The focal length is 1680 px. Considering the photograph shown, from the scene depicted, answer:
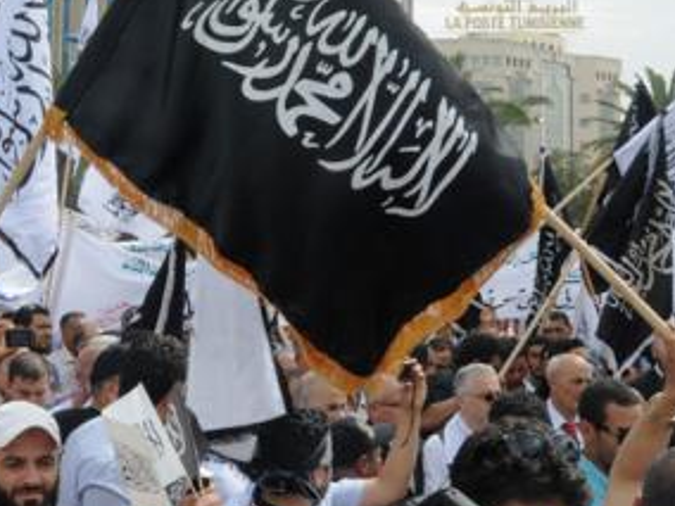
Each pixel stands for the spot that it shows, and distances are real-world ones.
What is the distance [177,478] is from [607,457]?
3.72 m

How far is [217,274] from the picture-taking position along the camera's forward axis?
475cm

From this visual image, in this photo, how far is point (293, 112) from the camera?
426cm

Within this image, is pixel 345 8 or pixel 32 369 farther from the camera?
pixel 32 369

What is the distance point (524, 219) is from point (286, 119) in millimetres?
639

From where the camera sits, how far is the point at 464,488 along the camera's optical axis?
3.98 metres

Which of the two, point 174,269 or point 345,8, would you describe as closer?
point 345,8

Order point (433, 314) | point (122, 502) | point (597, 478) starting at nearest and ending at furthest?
1. point (433, 314)
2. point (122, 502)
3. point (597, 478)

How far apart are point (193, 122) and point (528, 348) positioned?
7.75 metres

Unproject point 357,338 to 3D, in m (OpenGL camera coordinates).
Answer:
(0.05, -0.21, -4.23)

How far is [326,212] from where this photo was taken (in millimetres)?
4198

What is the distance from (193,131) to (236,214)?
0.26m

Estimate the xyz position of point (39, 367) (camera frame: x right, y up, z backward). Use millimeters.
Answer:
(-1295, -499, -7253)

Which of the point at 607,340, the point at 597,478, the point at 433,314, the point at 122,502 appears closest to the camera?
the point at 433,314

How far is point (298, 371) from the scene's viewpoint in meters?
9.25

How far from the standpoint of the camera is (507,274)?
16999mm

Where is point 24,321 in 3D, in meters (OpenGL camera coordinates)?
(-2.30, -0.51, -12.28)

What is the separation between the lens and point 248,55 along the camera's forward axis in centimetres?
433

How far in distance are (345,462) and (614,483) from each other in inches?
66.3

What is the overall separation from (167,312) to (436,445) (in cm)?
233

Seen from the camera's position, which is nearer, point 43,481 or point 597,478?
point 43,481

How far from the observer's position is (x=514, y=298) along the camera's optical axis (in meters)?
16.7

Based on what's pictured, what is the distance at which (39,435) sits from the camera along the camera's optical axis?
4.57 m
